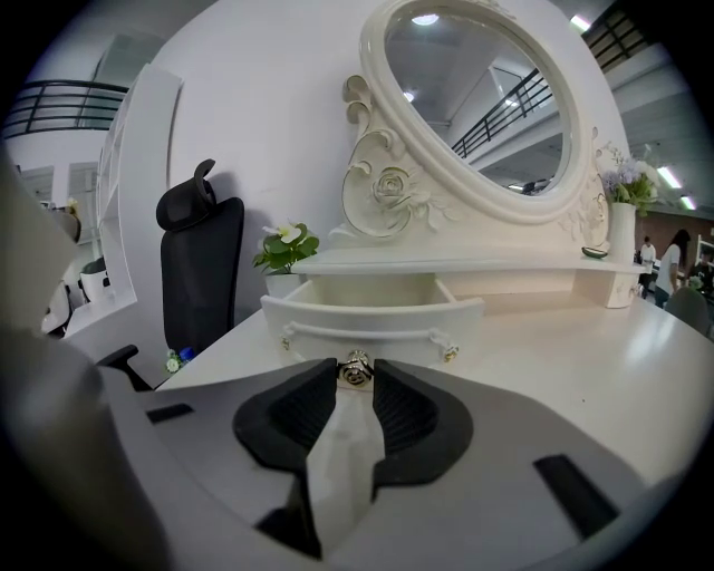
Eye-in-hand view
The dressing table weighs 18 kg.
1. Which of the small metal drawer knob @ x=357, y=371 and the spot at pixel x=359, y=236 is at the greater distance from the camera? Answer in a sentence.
It's the spot at pixel x=359, y=236.
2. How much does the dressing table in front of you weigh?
The dressing table weighs 18 kg.
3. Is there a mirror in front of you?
Yes, there is a mirror in view.
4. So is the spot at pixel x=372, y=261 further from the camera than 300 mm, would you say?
No
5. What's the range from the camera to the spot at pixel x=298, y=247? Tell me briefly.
227 mm.
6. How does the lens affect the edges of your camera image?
The wide-angle lens bends the scene towards the edges and leaves the corners black.
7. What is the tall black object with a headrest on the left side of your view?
An office chair
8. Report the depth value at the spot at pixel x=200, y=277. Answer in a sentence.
It's roughly 364 mm from the lens.
